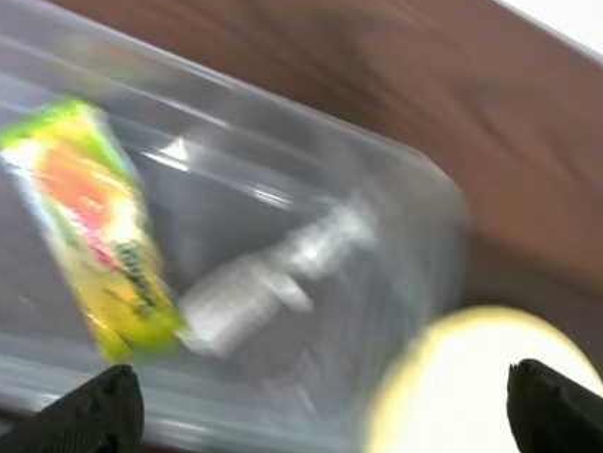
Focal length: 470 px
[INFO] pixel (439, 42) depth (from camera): 35.4 cm
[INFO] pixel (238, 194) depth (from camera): 28.2 cm
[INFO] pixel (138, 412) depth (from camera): 9.8 cm
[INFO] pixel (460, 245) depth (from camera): 31.3 cm
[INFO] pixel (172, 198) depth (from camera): 27.2 cm
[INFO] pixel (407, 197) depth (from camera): 31.6 cm
